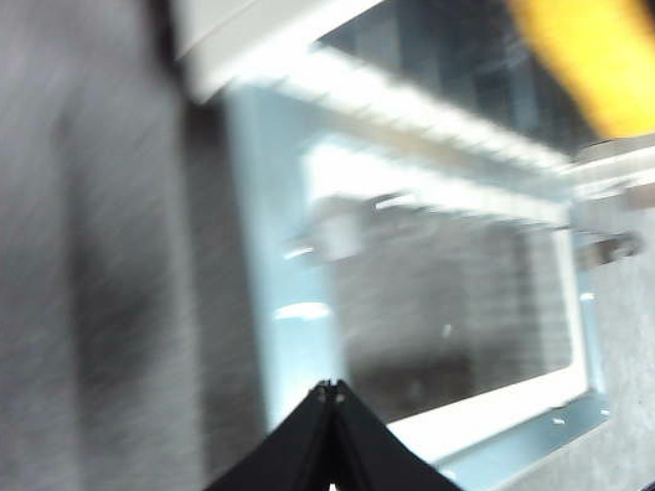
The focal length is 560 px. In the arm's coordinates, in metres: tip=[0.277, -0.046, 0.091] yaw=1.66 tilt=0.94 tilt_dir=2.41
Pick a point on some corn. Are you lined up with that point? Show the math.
Corn: at (601, 61)
Where the gripper would land if lowered straight down: (138, 419)
Gap right in the image ≈ 0.161 m
Gap up in the image ≈ 0.159 m
Image right, in the arm's axes = (cos(yaw), sin(yaw)) = (cos(1.66), sin(1.66)) = (-0.089, 0.996)
Image up, in the arm's axes = (-sin(yaw), cos(yaw)) = (-0.996, -0.089)
Move = gap right × image right + gap up × image up = 0.161 × (-0.089, 0.996) + 0.159 × (-0.996, -0.089) = (-0.173, 0.146) m
Goal = tip + move = (0.277, -0.046) + (-0.173, 0.146) = (0.104, 0.100) m
Distance to move = √((-0.173)² + 0.146²) = 0.226 m
Lined up (within 0.02 m)? 0.226 ≥ 0.02, so no
